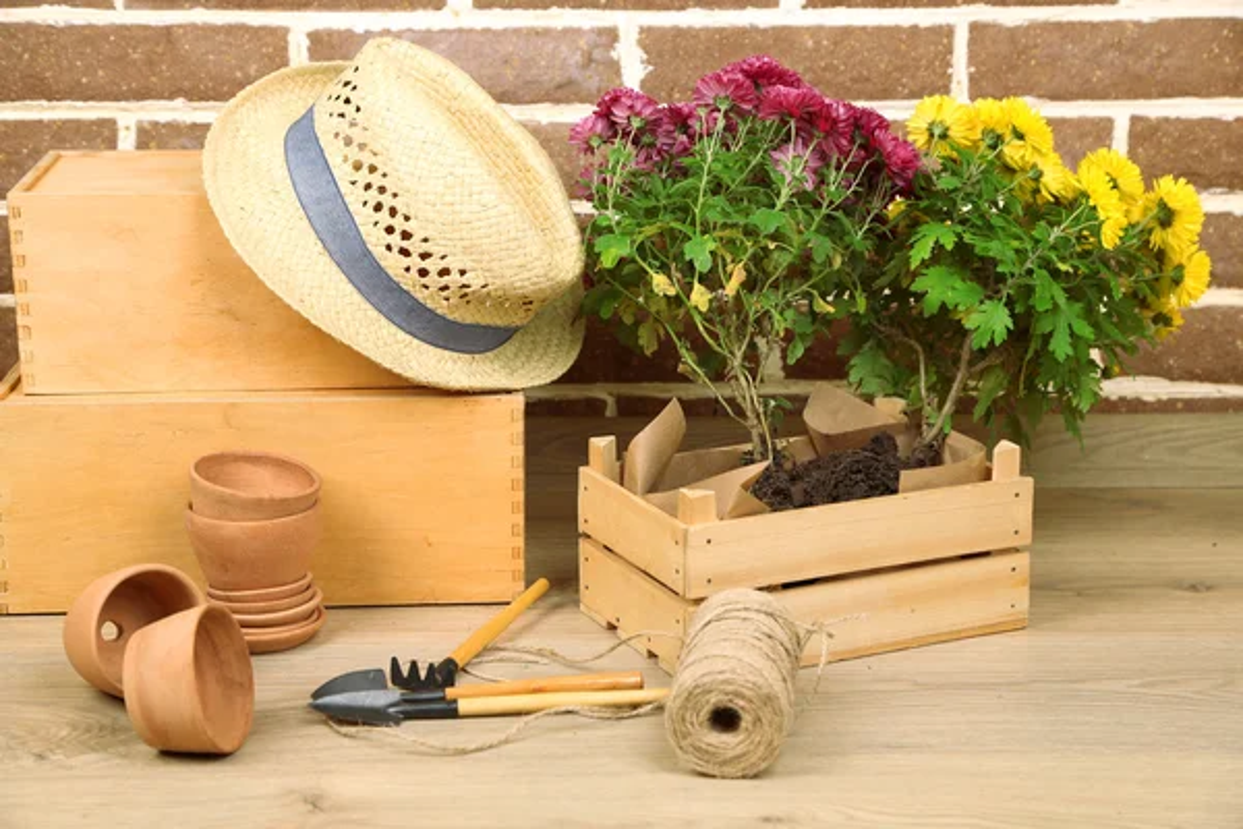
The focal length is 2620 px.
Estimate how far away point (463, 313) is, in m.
1.654
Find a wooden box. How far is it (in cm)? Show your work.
Location: (811, 558)
Edges: (583, 554), (1026, 562)
Size in the image = sqrt((1026 - 583)**2 + (562 - 554)**2) = 443 px
Actual size ~ 27.3 cm
Distance = focal length * actual size / size in the image = 2620 * 27.3 / 443 = 161.5 cm
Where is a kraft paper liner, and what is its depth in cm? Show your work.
Location: (821, 411)
Edges: (626, 465), (983, 444)
Size in the image = sqrt((983 - 626)**2 + (465 - 444)**2) = 358 px
Actual size ~ 22.7 cm
Distance = focal length * actual size / size in the image = 2620 * 22.7 / 358 = 166.1 cm
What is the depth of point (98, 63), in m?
1.858
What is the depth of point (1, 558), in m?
1.672
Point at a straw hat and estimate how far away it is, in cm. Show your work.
Location: (402, 218)
Edges: (241, 94), (576, 347)
Size in the image = sqrt((576 - 241)**2 + (347 - 94)**2) = 420 px
Actual size ~ 26.3 cm
Distance = focal length * actual size / size in the image = 2620 * 26.3 / 420 = 164.1 cm
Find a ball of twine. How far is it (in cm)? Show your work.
Location: (734, 684)
Edges: (713, 776), (757, 591)
Size in the image = sqrt((757 - 713)**2 + (776 - 591)**2) = 190 px
Actual size ~ 10.4 cm
Distance = focal length * actual size / size in the image = 2620 * 10.4 / 190 = 143.4 cm
